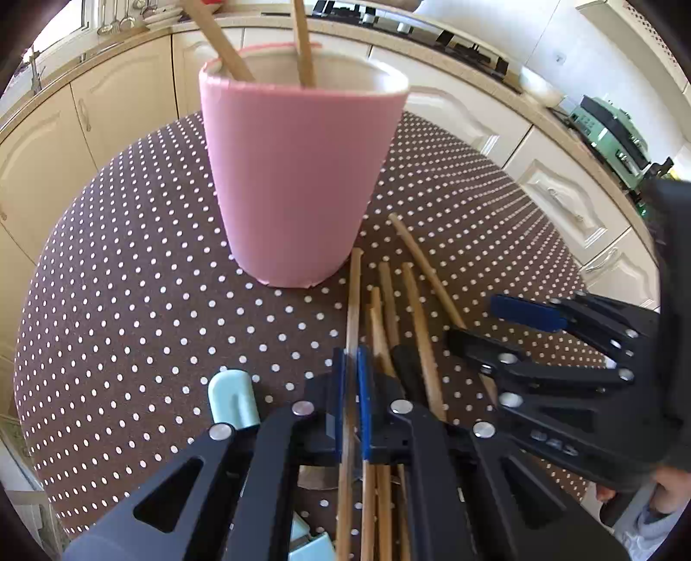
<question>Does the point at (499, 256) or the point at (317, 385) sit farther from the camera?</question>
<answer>point at (499, 256)</answer>
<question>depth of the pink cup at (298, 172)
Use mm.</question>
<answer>78</answer>
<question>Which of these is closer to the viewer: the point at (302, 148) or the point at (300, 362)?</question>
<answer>point at (302, 148)</answer>
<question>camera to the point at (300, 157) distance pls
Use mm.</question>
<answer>73</answer>
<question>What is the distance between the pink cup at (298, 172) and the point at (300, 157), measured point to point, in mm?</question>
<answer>6</answer>
